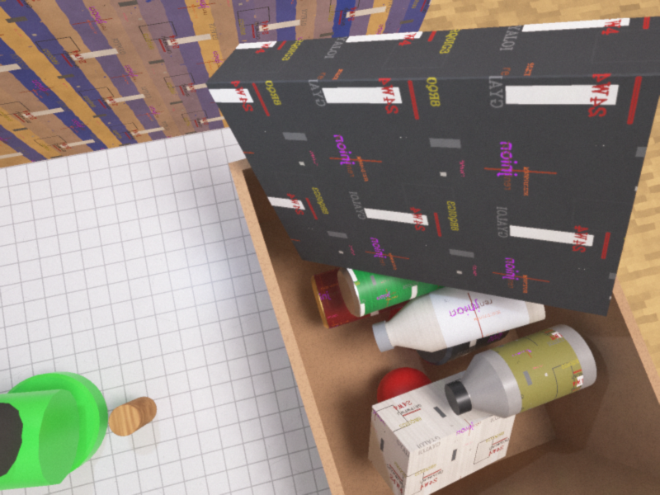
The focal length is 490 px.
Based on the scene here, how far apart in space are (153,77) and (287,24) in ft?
1.02

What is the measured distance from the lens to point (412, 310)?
482mm

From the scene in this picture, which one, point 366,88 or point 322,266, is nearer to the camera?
point 366,88

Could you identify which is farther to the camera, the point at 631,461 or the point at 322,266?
the point at 322,266

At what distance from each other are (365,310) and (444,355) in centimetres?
11.7

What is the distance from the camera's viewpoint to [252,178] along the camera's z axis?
0.46 metres

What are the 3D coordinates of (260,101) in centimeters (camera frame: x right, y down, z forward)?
(-4.8, -10.0, 33.4)

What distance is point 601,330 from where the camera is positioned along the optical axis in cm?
46.6

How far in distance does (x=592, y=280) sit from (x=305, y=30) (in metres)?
0.84

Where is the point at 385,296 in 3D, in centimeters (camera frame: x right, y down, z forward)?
(5.3, 4.7, 46.3)

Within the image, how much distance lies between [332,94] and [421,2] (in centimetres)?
82.0

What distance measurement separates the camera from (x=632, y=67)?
0.22 meters

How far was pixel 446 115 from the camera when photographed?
280 millimetres

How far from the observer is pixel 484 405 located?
1.501ft

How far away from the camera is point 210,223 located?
63.6cm

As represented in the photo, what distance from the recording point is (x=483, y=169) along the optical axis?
300 mm
